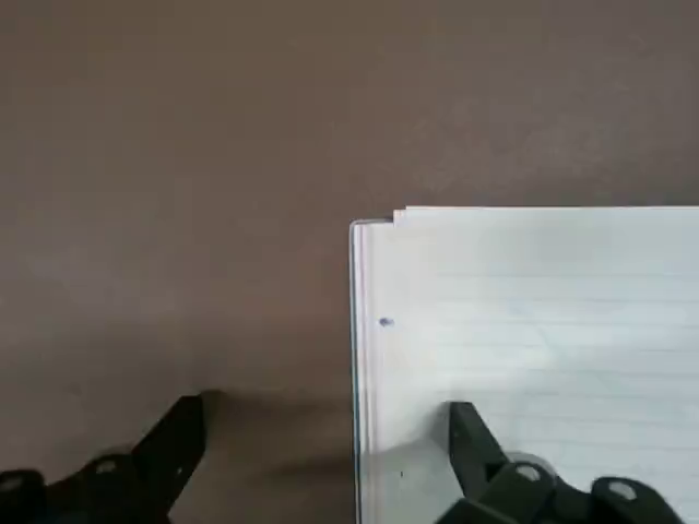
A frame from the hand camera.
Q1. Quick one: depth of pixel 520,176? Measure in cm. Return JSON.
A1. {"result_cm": 14.7}

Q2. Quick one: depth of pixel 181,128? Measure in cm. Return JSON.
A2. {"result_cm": 15.1}

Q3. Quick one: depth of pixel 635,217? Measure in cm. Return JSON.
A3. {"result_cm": 14.1}

